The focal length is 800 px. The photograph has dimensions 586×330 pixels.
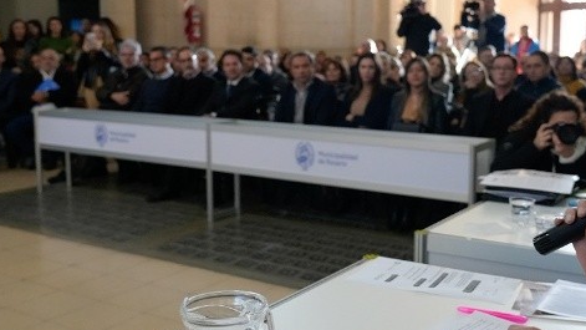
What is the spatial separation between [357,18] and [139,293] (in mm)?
10444

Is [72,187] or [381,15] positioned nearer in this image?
[72,187]

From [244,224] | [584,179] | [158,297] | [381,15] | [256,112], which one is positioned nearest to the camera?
[584,179]

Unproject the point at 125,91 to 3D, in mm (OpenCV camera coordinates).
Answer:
(-1619, -712, 7958)

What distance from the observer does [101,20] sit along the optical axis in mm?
10597

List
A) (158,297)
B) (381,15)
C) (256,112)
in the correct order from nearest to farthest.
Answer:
(158,297), (256,112), (381,15)

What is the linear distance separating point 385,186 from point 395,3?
9862 mm

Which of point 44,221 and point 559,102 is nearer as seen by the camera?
point 559,102

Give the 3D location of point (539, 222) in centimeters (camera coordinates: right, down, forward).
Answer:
(87, 20, 275)

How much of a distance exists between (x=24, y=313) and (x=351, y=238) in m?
2.23

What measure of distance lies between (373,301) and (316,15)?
40.3ft

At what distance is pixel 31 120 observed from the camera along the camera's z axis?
8.41 m

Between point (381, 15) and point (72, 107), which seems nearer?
point (72, 107)

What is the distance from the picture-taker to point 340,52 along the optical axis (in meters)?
14.2

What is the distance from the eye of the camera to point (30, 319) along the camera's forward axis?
413cm

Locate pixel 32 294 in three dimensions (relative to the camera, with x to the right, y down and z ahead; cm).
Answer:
(-141, 71, 453)

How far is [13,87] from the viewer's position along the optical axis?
8476 millimetres

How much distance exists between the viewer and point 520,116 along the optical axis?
5.58 metres

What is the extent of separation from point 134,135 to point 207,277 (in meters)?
2.18

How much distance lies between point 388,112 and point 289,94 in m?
1.03

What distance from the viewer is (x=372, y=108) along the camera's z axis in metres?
6.30

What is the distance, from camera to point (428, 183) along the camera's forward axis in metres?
4.92

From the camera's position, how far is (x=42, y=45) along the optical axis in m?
9.97
